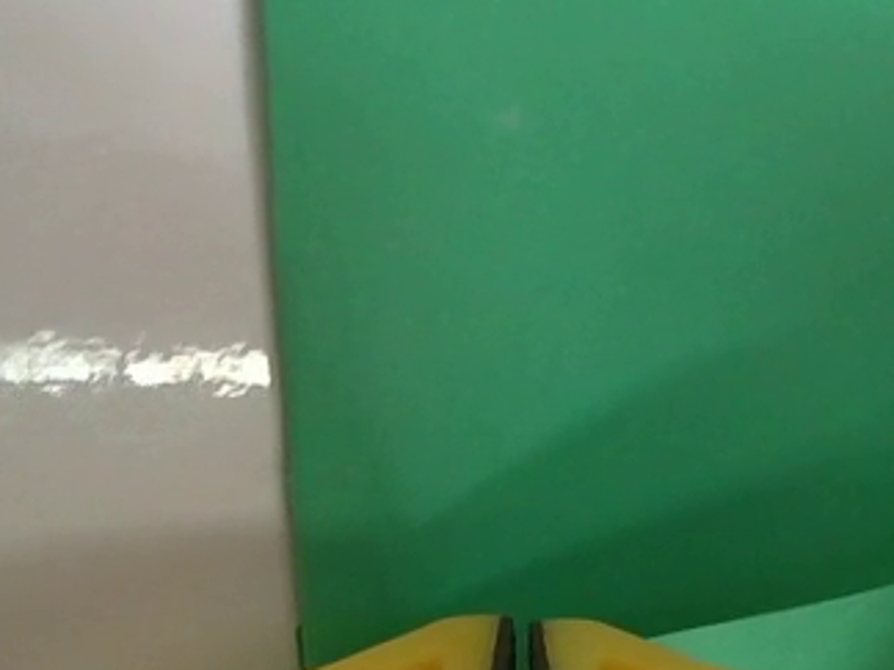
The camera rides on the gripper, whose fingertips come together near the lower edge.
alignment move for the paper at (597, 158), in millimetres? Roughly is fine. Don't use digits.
Right eight millimetres, up twenty-nine millimetres

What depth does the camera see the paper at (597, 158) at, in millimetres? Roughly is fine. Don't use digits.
One hundred twenty-two millimetres

